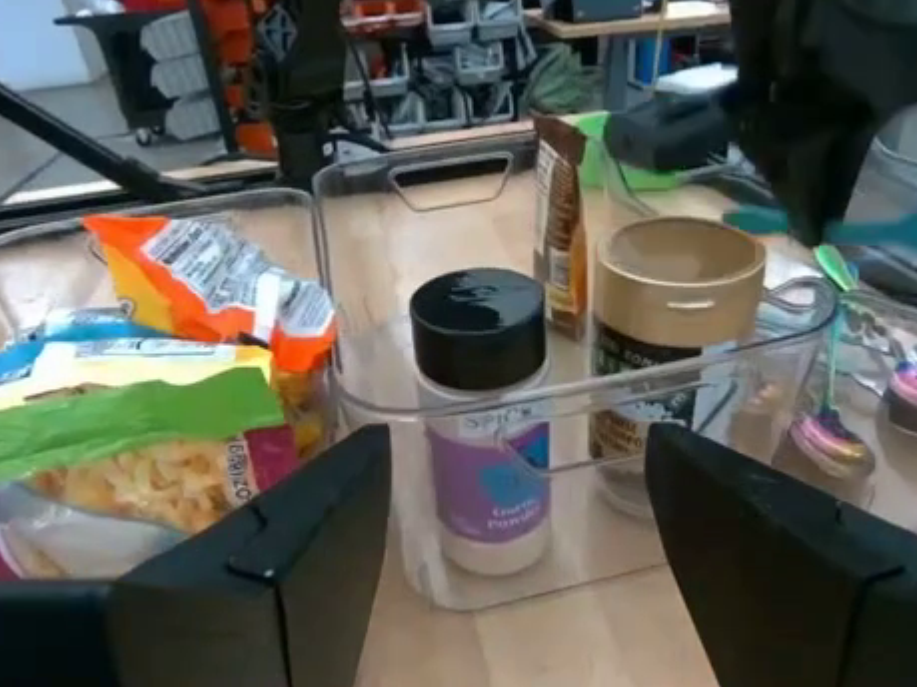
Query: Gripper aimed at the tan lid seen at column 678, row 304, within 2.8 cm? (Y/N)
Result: N
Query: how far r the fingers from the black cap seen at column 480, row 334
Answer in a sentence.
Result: The distance separating the black cap seen at column 480, row 334 from the fingertips is 8.9 cm.
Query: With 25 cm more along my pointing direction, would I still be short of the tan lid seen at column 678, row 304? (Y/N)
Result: N
